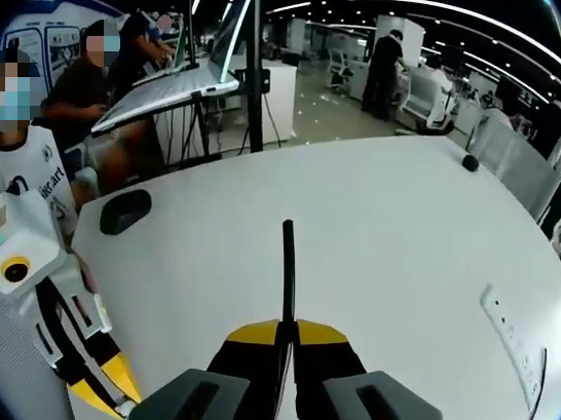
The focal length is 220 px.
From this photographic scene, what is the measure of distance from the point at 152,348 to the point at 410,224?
1.268 feet

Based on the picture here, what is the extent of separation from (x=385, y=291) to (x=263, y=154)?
1.066 feet

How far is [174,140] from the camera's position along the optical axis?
4.674ft

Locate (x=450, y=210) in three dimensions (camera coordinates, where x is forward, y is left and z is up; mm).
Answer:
(339, -340, 2)

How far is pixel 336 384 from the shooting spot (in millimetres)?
48

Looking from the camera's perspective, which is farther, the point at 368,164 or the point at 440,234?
the point at 368,164

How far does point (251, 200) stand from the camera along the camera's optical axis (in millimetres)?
322

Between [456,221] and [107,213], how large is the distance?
0.612 meters

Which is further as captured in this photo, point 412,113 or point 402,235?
point 412,113

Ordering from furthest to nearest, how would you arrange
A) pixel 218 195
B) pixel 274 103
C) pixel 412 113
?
pixel 412 113 > pixel 274 103 > pixel 218 195

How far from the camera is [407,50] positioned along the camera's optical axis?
304.0 centimetres

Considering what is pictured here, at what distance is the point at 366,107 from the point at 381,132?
2.489ft

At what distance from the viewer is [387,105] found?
8.380 ft

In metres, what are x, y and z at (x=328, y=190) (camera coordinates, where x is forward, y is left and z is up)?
(0.350, -0.078, 0.032)

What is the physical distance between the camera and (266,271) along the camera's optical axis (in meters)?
0.239

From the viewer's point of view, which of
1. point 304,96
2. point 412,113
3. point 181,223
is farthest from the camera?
point 304,96

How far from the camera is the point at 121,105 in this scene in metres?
0.310

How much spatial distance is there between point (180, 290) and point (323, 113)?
285.5cm

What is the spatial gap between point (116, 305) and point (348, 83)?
12.881 feet

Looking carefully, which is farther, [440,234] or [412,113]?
[412,113]

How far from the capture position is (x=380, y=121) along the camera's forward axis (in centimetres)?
266.2

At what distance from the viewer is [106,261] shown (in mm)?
224

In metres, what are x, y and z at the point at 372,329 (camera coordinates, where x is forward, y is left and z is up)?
(0.191, -0.097, -0.125)
